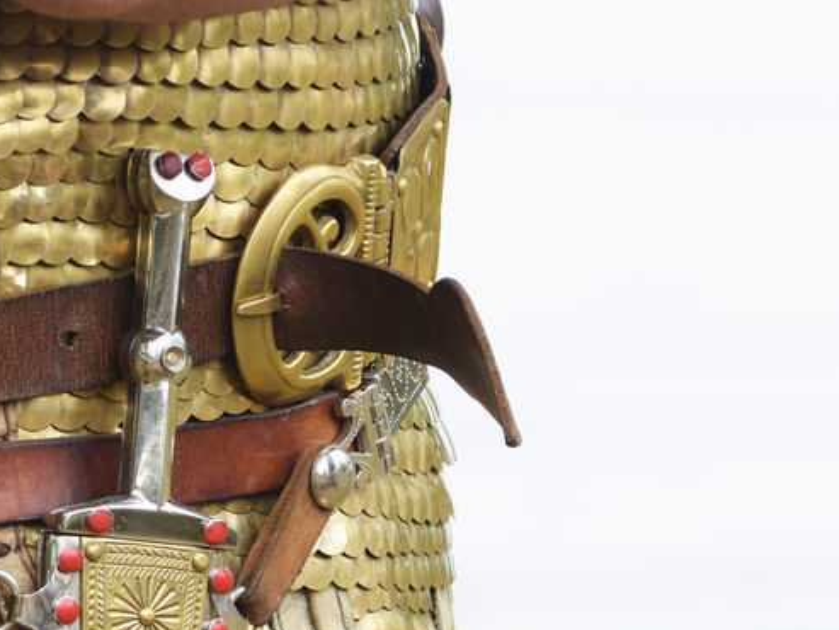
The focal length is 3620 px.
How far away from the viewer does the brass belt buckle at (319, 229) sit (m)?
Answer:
The brass belt buckle at (319, 229) lies at roughly 1.137 m from the camera.
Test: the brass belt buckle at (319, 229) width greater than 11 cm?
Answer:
No.
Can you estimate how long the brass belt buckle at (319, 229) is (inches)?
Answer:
The maximum extent of the brass belt buckle at (319, 229) is roughly 3.3 in.
